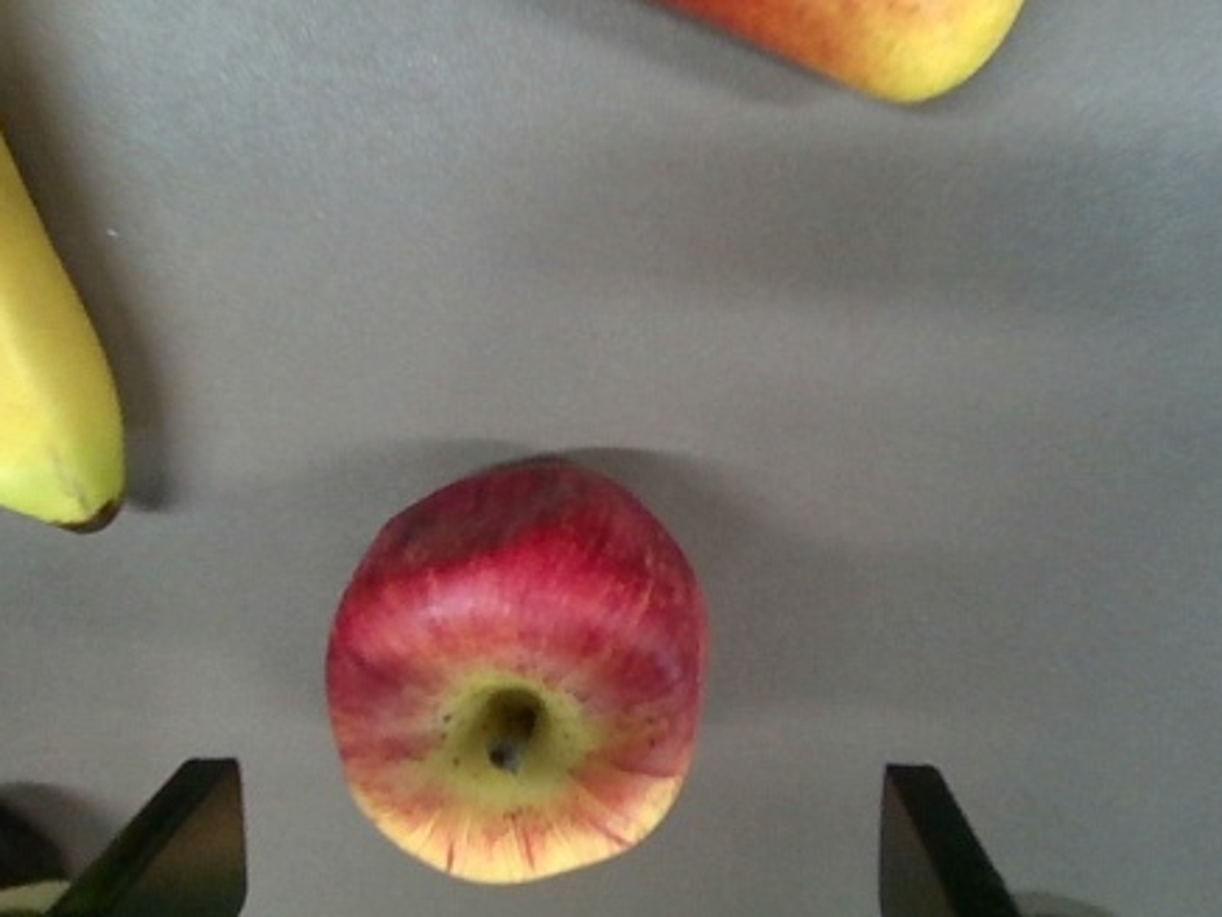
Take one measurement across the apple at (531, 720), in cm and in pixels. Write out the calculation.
Real span ≈ 7.2 cm
Opposite edges: (471, 476), (569, 869)
Span in the image = √((569 − 471)² + (869 − 476)²) = 405 px
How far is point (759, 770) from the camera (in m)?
0.250
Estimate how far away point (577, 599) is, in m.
0.177
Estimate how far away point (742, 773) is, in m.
0.250
